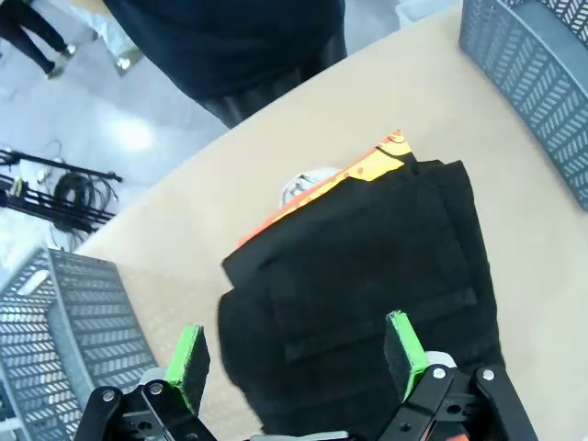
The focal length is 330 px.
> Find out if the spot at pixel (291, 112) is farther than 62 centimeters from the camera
No
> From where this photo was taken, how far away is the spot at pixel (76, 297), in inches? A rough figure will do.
12
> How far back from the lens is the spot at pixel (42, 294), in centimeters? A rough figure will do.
39
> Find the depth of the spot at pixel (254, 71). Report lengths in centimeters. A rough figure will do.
49
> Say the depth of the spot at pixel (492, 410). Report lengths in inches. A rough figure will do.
3
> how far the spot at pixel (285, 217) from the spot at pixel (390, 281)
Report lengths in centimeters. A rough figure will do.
10
